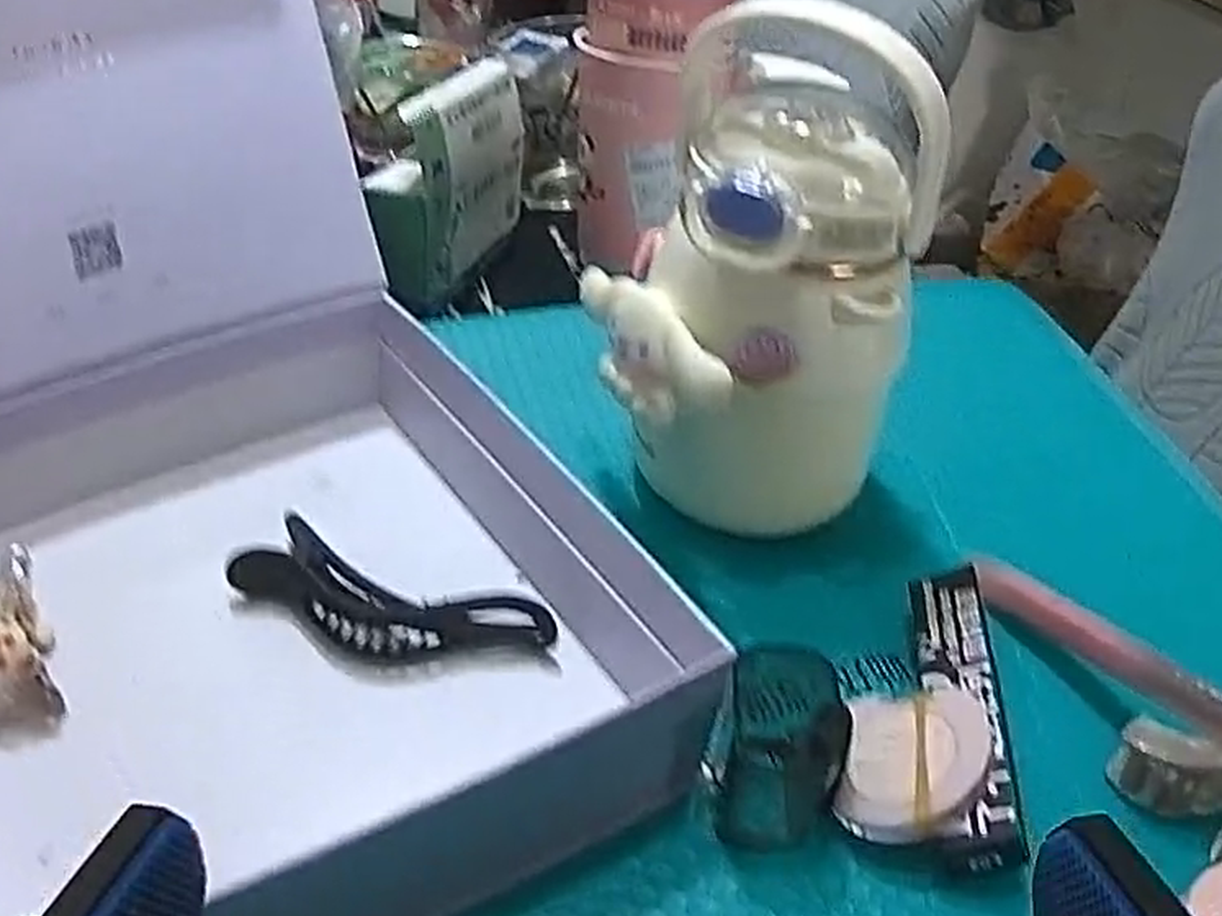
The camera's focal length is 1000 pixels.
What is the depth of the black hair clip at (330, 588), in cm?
33.9
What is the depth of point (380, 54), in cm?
55.0
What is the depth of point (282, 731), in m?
0.292
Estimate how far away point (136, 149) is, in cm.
33.3
